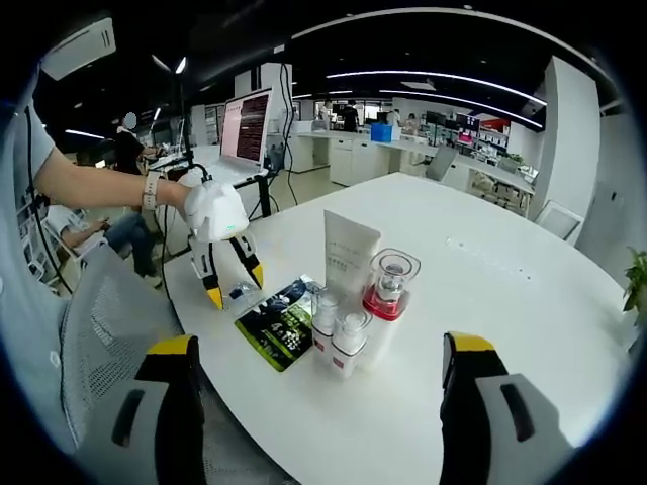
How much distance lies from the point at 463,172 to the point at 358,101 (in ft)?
13.960

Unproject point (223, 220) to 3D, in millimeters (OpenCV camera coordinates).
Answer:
(-112, -24, 227)

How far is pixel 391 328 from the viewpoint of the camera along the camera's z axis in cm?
17.9

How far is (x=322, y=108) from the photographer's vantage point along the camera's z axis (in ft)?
14.703

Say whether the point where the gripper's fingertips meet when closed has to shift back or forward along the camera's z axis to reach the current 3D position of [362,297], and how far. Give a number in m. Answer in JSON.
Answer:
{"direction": "forward", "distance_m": 0.059}

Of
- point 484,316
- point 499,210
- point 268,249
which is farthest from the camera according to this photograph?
point 499,210

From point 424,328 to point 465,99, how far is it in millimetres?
5984

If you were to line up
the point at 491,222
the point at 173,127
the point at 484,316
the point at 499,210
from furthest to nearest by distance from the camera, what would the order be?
1. the point at 173,127
2. the point at 499,210
3. the point at 491,222
4. the point at 484,316

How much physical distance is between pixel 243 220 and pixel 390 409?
0.949ft

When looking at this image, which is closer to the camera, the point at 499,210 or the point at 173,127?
the point at 499,210

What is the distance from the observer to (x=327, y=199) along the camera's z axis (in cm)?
70.9

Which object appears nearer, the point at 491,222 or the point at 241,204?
the point at 241,204

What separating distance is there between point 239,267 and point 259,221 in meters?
0.197

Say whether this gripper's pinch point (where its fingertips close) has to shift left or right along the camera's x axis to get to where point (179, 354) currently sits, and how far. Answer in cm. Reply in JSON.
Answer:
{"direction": "left", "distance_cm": 7.7}

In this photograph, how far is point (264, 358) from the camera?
24.5 centimetres

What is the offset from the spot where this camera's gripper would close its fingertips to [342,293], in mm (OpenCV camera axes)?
(9, -6, 71)

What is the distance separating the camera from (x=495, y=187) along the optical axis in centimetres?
280.7

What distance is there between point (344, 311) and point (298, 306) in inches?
6.26

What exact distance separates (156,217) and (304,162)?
104.86 inches

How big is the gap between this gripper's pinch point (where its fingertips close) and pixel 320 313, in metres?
0.064

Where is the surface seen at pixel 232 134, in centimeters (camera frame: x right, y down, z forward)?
(-30.0, -36.2, 61.0)

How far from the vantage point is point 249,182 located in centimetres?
51.4

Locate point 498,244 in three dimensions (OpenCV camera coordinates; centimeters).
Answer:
(53.2, 0.6, 47.4)

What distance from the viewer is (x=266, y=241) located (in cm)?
48.6

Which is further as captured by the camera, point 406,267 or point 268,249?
point 268,249

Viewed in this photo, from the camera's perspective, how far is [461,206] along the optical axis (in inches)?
27.62

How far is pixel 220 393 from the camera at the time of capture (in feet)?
0.634
